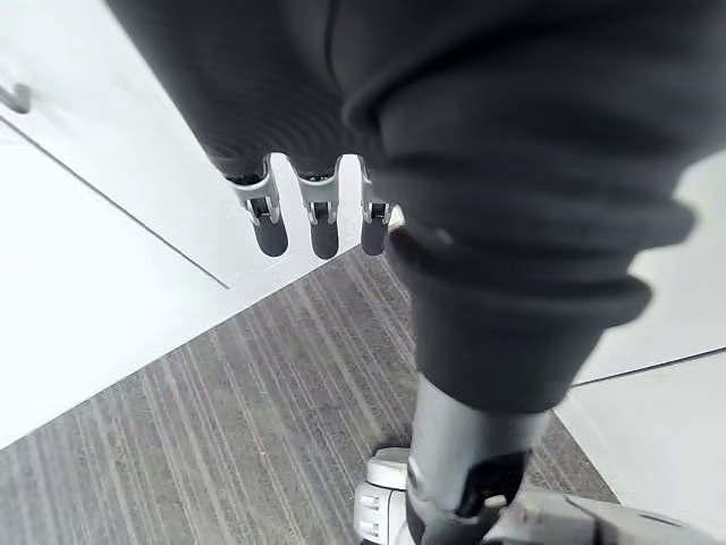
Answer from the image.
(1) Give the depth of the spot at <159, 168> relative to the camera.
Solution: It's 13.3 inches away.
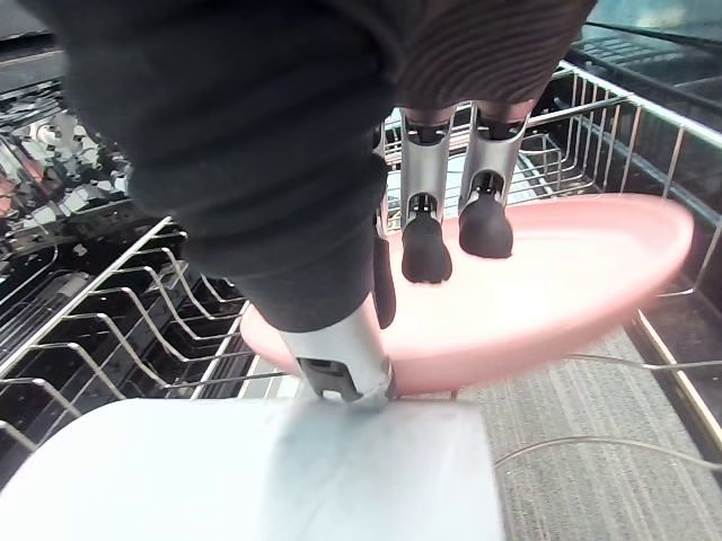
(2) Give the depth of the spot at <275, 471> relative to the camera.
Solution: It's 3.7 inches away.
